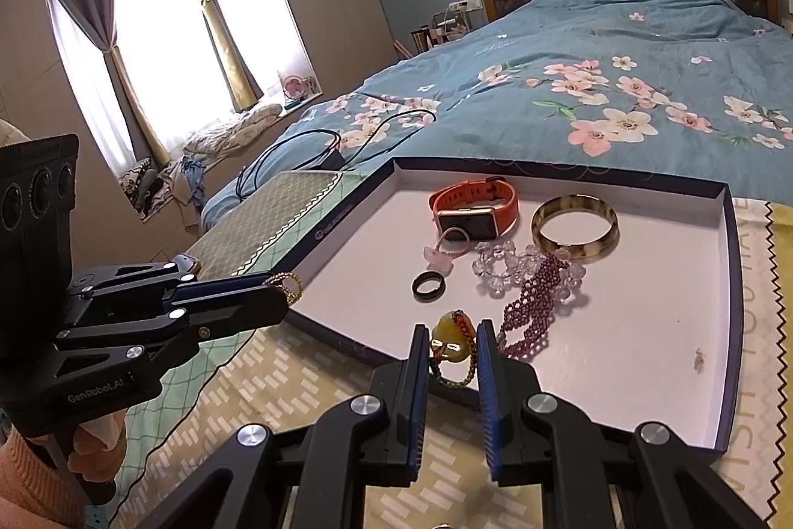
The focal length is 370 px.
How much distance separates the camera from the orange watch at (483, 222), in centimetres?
I'd estimate 25.9 centimetres.
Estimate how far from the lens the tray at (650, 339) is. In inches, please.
Close to 6.8 inches.
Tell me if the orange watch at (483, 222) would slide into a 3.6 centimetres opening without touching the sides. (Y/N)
N
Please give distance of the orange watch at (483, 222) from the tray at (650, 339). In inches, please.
roughly 5.4 inches
